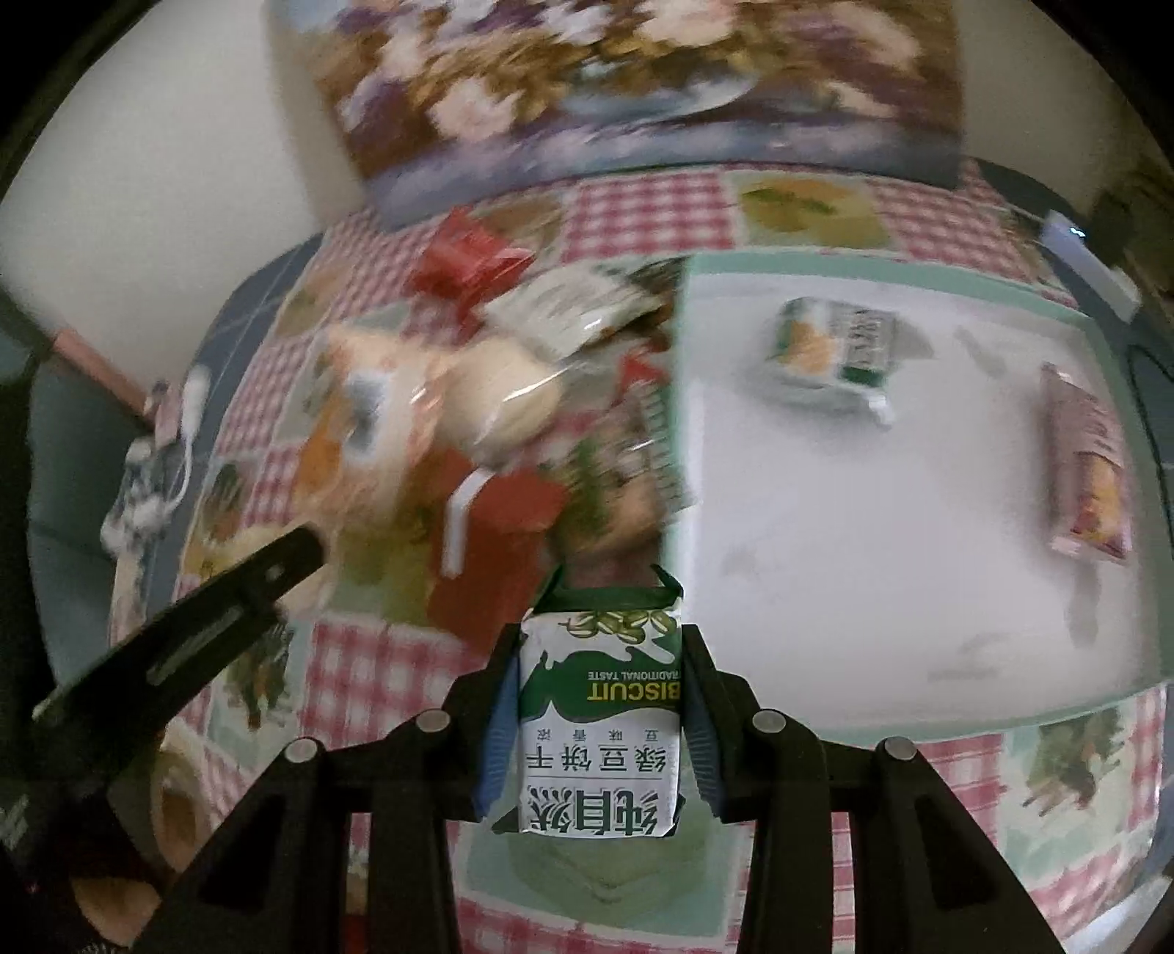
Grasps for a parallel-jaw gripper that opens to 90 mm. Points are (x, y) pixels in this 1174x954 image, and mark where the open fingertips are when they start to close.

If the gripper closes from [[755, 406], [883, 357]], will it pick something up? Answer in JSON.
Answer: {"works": false, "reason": "finger_hits_object"}

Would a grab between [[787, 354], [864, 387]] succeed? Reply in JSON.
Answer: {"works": false, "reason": "too_narrow"}

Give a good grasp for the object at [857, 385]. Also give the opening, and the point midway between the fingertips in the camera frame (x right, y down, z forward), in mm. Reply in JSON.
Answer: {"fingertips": [[756, 346], [898, 392]], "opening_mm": 76, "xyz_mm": [115, -73, 191]}

